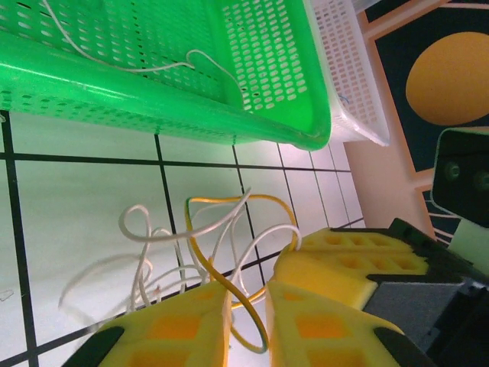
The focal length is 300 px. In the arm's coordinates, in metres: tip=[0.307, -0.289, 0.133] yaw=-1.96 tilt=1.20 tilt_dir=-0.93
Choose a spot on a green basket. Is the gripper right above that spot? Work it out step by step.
Green basket: at (260, 40)
Where the gripper would land: (66, 311)
Error right in the picture ≈ 0.105 m
Error up in the picture ≈ 0.273 m
Picture right, in the arm's axes = (cos(yaw), sin(yaw)) = (cos(-1.96), sin(-1.96)) = (-0.379, -0.925)
Picture up, in the arm's axes = (-sin(yaw), cos(yaw)) = (0.925, -0.379)
Move = error right × picture right + error up × picture up = 0.105 × (-0.379, -0.925) + 0.273 × (0.925, -0.379) = (0.213, -0.201) m
New position = tip + move = (0.307, -0.289) + (0.213, -0.201) = (0.520, -0.490) m
Distance to move = √(0.213² + (-0.201)²) = 0.293 m
Lined up (within 0.02 m)? 0.293 ≥ 0.02, so no
